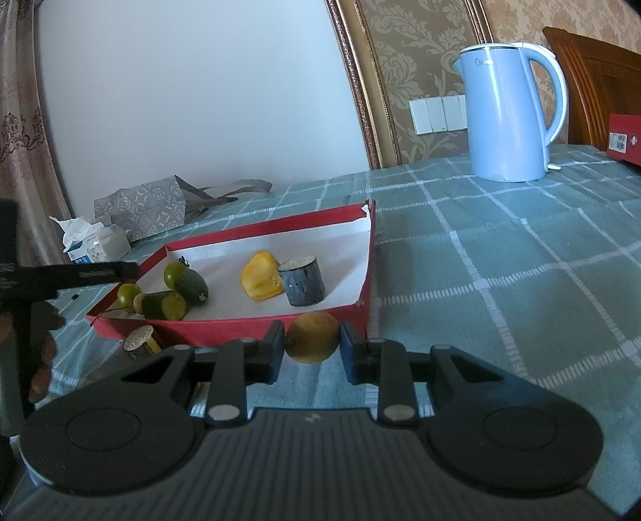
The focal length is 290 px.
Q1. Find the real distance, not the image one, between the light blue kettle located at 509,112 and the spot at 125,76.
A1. Estimated: 112.0cm.

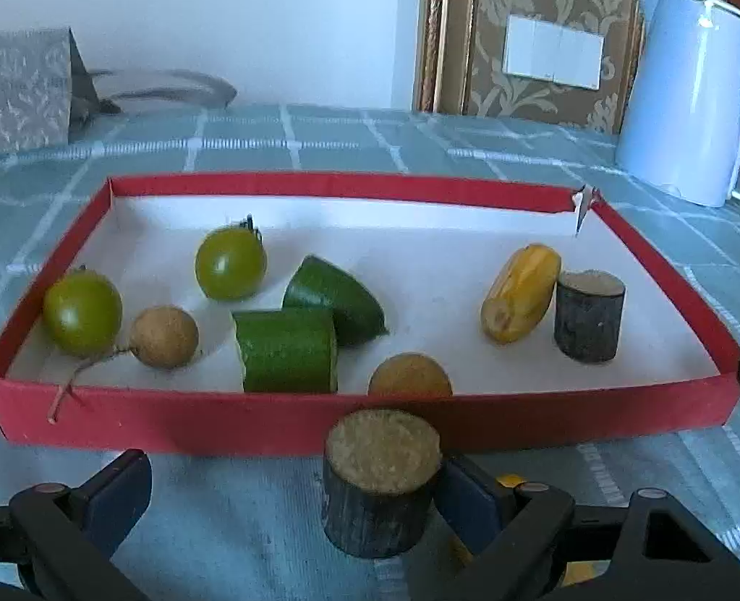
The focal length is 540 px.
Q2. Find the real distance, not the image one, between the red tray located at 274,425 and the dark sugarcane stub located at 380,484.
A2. Estimated: 4.4cm.

